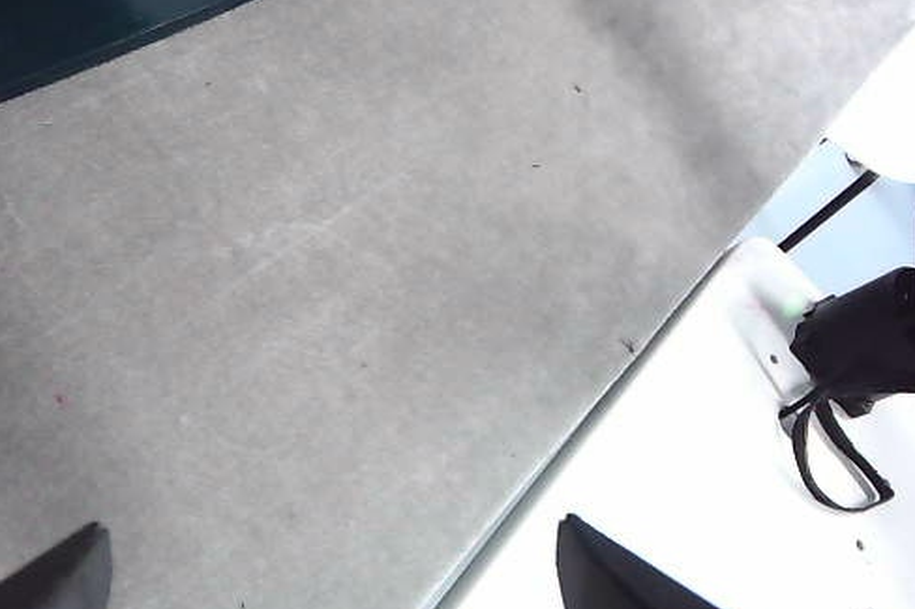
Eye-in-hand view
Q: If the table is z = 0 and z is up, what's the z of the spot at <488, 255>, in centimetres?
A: Its height is 0.0 centimetres.
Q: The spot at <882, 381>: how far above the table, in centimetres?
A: It's 4.2 centimetres up.
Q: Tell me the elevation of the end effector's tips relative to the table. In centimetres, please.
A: I'd estimate 18.7 centimetres.
